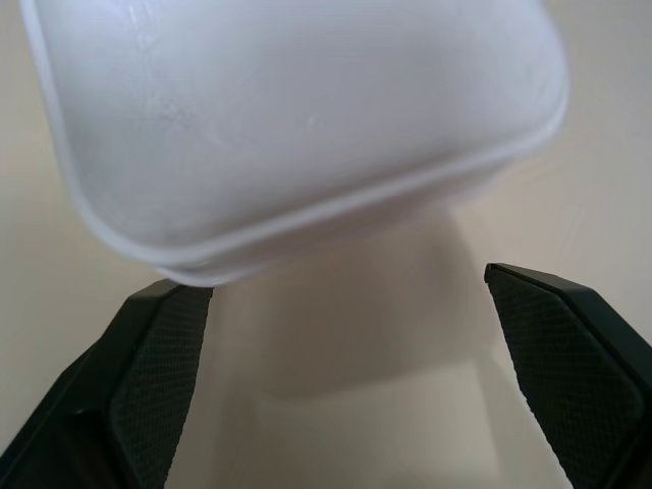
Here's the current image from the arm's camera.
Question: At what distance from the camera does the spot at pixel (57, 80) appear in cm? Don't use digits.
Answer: seven centimetres

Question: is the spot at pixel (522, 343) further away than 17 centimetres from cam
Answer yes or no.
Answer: no

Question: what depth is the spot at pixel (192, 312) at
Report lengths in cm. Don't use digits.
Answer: eight centimetres

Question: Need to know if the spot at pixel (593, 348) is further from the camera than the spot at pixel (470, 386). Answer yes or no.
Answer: no

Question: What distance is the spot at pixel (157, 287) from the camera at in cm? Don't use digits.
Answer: eight centimetres

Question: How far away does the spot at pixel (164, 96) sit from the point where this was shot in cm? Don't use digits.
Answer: seven centimetres

